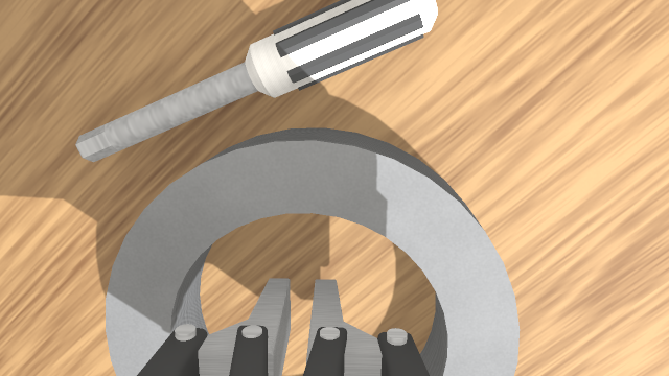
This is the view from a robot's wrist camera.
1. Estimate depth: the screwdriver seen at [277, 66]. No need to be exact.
Close to 5 in.
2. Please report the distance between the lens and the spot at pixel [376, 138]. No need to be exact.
It's roughly 5 in from the lens.
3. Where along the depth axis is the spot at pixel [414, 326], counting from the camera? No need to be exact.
The depth is 6 in.
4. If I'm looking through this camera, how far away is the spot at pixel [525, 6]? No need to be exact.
About 5 in.
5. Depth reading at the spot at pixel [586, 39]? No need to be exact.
I'd say 5 in.
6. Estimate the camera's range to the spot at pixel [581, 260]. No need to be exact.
Around 6 in.
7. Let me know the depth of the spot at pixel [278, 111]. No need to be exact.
Roughly 5 in.
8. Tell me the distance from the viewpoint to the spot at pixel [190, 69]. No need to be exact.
About 5 in.
